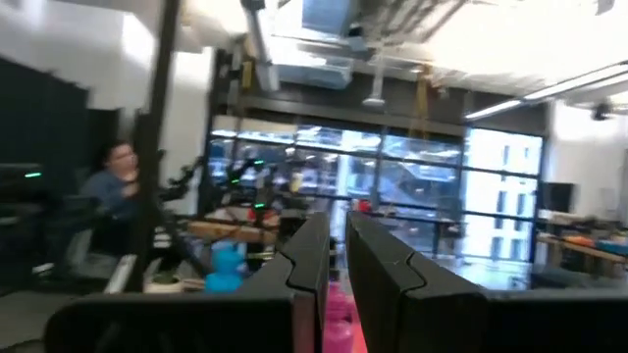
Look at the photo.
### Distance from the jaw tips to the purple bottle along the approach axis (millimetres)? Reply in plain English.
To be level with the purple bottle, the gripper must still advance 240 millimeters.

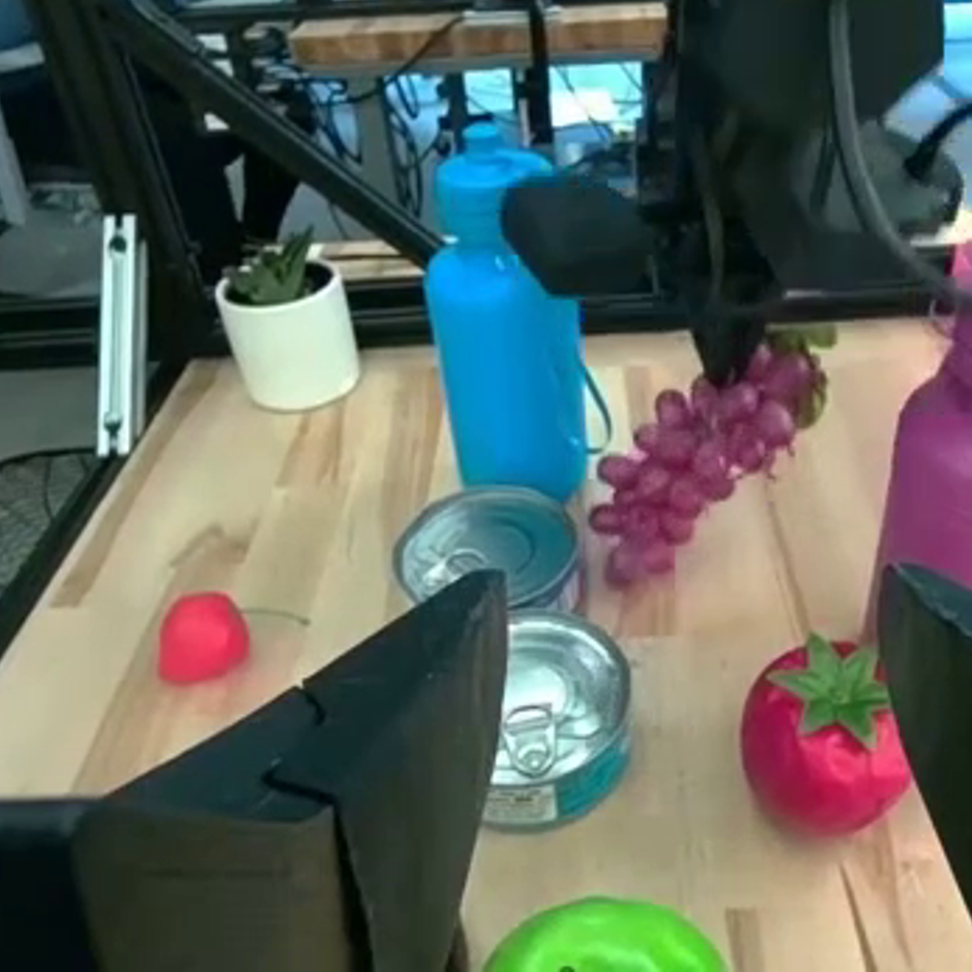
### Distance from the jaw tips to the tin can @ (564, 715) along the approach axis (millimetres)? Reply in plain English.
To be level with the tin can @ (564, 715), the gripper must still advance 196 millimeters.

